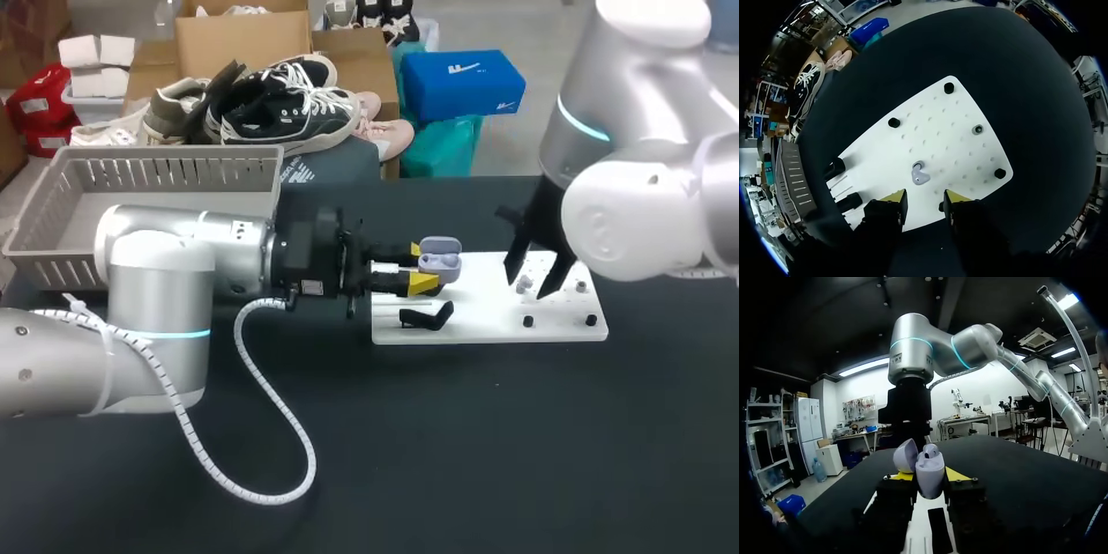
**Straight-line distance, the spot at (912, 198) to the loose earbud located at (919, 174)?
Options: 3.2 centimetres | 1.9 centimetres | 5.4 centimetres**
5.4 centimetres

**How far is the spot at (982, 100) from the spot at (880, 115)?
Options: 20.5 centimetres | 14.3 centimetres**
14.3 centimetres

**Give me the range from the camera to the loose earbud located at (919, 174).
Options: 11.5 centimetres | 2.6 centimetres | 5.5 centimetres**
11.5 centimetres

**Find the real distance, not the image one, between the spot at (926, 193) and the spot at (859, 105).
Options: 50.5 centimetres | 17.0 centimetres | 87.1 centimetres | 29.3 centimetres**
17.0 centimetres

**depth of the spot at (982, 100)
Options: 25.4 centimetres | 14.0 centimetres**
14.0 centimetres

